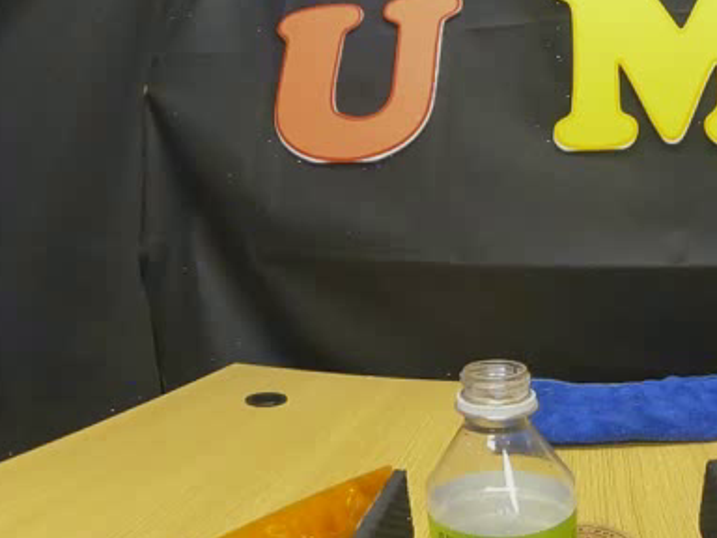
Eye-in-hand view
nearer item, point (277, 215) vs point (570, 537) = point (570, 537)
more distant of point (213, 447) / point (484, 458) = point (213, 447)
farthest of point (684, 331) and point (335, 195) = point (335, 195)
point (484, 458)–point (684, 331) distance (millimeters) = 576
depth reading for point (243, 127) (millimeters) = 908
